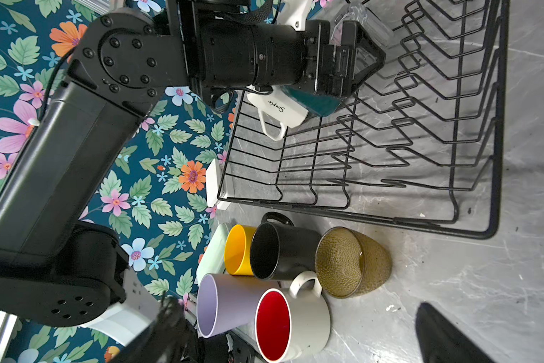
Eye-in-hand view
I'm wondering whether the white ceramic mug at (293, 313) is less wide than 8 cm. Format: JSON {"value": false}
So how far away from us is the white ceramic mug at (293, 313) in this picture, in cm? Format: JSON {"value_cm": 30.9}
